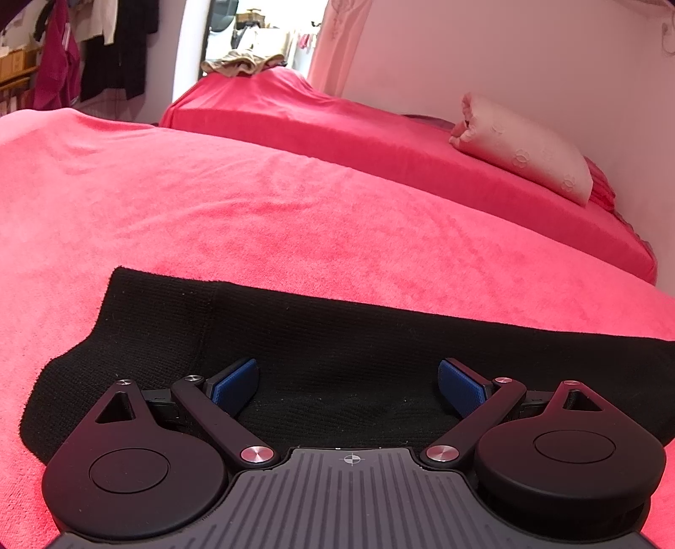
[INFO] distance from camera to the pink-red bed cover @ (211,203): 26.2 cm
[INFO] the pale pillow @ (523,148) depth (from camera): 76.0 cm
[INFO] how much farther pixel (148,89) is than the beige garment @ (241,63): 47.7 cm
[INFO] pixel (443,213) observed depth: 35.6 cm
